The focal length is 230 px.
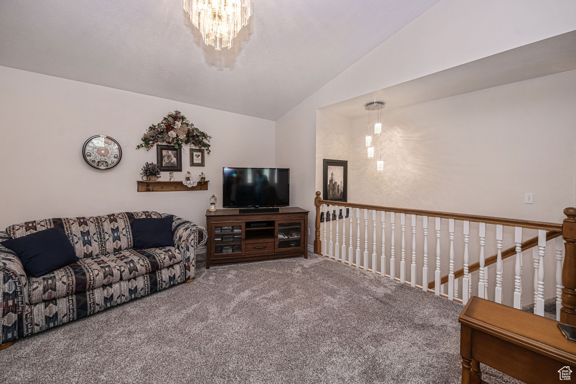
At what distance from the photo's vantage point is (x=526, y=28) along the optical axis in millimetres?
1918

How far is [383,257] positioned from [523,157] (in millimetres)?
2017

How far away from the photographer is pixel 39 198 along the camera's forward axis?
9.11 feet

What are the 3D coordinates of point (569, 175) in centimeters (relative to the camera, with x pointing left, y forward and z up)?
(-300, 248, 18)

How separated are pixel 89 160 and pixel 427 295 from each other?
14.2 feet

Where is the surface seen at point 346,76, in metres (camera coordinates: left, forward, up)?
(-0.84, 3.33, 1.66)

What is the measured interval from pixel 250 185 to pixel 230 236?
0.84 meters

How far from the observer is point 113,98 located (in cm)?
318

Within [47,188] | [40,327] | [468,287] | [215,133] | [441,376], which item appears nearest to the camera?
[441,376]

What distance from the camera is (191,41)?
8.36 ft

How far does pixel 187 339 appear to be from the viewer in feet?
5.74

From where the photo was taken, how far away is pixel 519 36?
195 centimetres

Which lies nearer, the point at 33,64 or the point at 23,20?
the point at 23,20

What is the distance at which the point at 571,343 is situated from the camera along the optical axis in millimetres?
927

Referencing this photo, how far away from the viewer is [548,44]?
1.95 metres

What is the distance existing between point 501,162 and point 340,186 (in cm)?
216

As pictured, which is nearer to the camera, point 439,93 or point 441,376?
point 441,376

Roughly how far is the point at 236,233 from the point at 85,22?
274 cm

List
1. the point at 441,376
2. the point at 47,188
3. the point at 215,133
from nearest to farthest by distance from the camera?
the point at 441,376 → the point at 47,188 → the point at 215,133

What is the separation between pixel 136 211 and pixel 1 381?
88.1 inches

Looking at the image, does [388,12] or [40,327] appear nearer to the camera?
[40,327]

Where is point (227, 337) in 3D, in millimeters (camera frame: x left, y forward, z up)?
(467, 1781, -1113)

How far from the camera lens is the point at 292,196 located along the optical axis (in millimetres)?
4363
